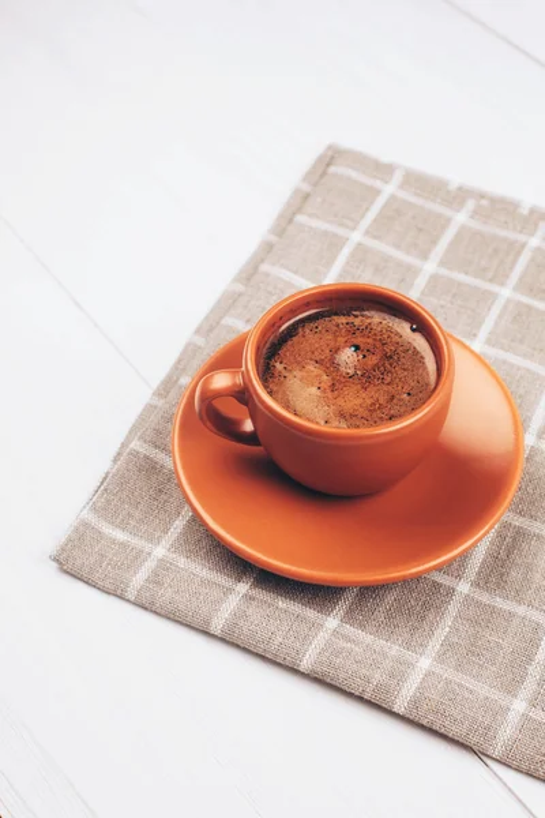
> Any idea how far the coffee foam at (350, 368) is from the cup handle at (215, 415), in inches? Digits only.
2.2
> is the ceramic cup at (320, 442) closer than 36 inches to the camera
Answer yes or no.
yes
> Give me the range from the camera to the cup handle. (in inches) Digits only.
22.0
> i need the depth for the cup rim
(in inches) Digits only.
22.3
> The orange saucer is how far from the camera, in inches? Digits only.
21.6
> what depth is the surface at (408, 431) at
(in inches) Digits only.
20.6
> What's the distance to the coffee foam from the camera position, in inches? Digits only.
21.8
